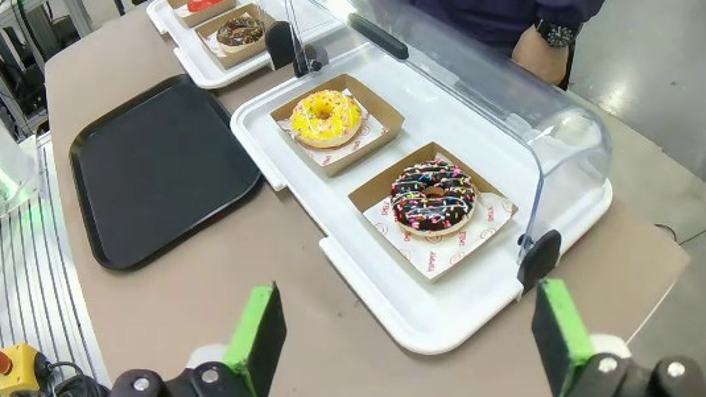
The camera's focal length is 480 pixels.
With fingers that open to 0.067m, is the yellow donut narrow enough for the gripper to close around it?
No.
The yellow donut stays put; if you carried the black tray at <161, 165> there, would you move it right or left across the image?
Right.
